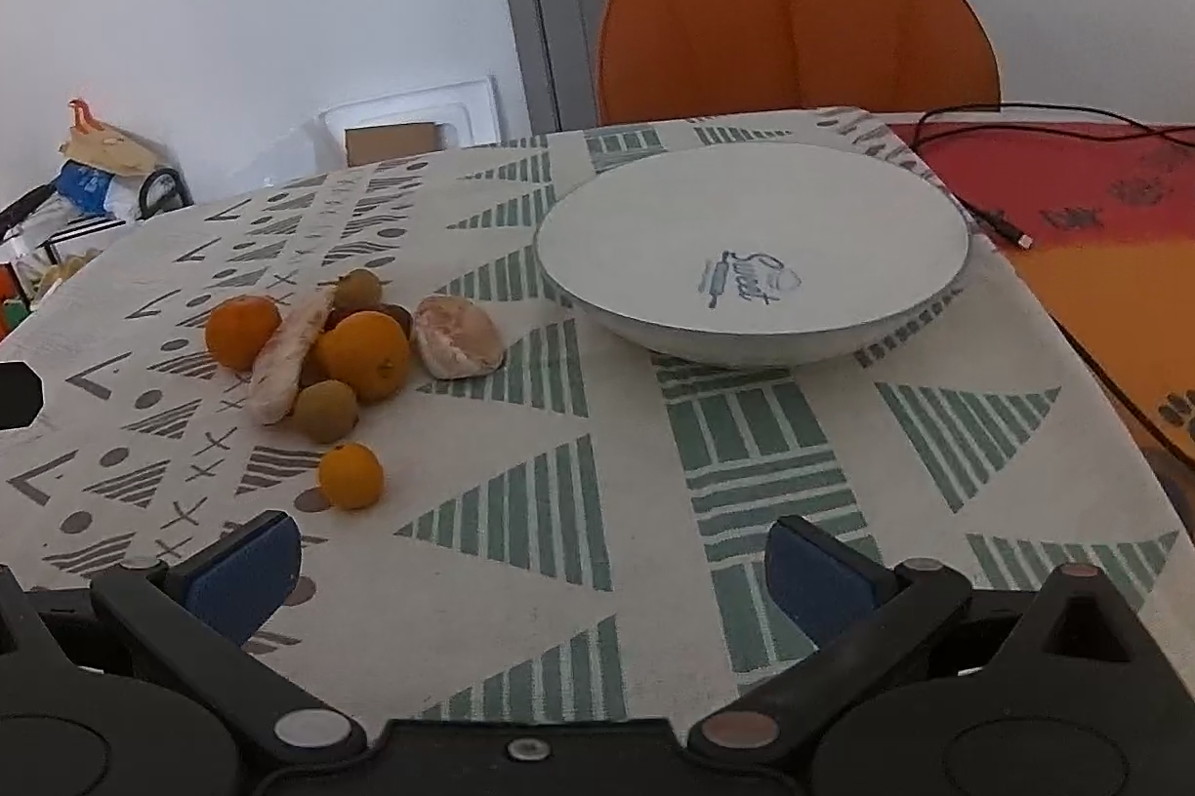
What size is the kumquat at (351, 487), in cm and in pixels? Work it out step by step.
True size ≈ 2.6 cm
Endpoints: (351, 443), (351, 511)
Size in the image = 511 - 443 = 68 px
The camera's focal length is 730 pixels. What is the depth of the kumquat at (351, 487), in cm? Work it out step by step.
Depth = focal length · true size / size in the image = 730 · 2.6 / 68 = 27.9 cm
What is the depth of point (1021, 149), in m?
0.454
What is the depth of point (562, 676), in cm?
19.2
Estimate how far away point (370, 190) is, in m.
0.565
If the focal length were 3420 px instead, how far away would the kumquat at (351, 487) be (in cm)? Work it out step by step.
Depth = focal length · true size / size in the image = 3420 · 2.6 / 68 = 130.8 cm
